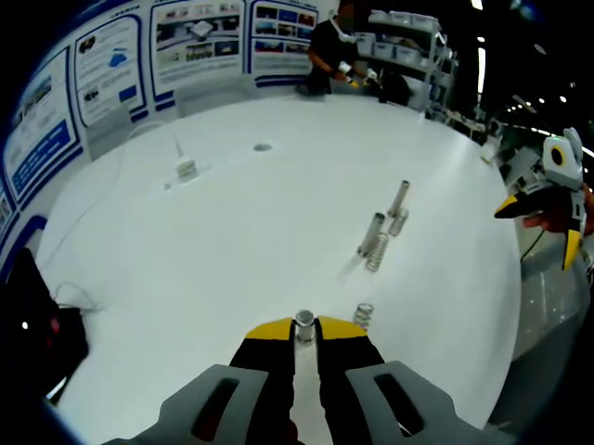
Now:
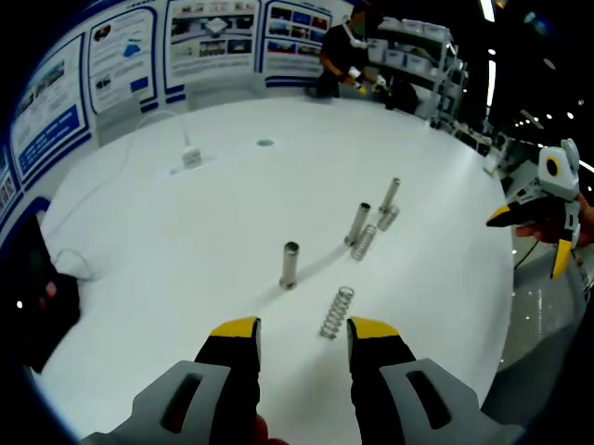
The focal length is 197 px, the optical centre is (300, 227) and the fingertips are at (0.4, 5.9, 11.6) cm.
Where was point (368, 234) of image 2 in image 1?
[380, 242]
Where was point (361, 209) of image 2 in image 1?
[375, 219]
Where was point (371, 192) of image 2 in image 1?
[378, 195]
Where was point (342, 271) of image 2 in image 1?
[358, 284]
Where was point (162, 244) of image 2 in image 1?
[164, 267]
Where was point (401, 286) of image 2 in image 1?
[417, 294]
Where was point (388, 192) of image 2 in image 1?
[397, 196]
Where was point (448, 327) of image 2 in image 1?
[462, 329]
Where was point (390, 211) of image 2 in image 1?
[400, 215]
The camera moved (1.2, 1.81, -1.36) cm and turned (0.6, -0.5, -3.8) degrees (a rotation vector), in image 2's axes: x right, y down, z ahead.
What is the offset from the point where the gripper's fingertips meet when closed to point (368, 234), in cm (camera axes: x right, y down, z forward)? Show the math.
Same point in image 1: (380, 242)
Lens distortion: too large to triangulate
Depth ≈ 23.4 cm
Right of the camera ≈ 8.4 cm
Down from the camera ≈ 0.9 cm
Offset = (right, down, depth) − fingertips = (8.4, 0.9, 23.4) − (0.4, 5.9, 11.6) = (8.0, -5.0, 11.8) cm
Between the fingers? no
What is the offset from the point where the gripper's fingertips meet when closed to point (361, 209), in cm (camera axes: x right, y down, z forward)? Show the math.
Same point in image 1: (375, 219)
Lens distortion: too large to triangulate
Depth ≈ 19.1 cm
Right of the camera ≈ 6.2 cm
Down from the camera ≈ -1.8 cm
Offset = (right, down, depth) − fingertips = (6.2, -1.8, 19.1) − (0.4, 5.9, 11.6) = (5.8, -7.7, 7.5) cm
Between the fingers? no
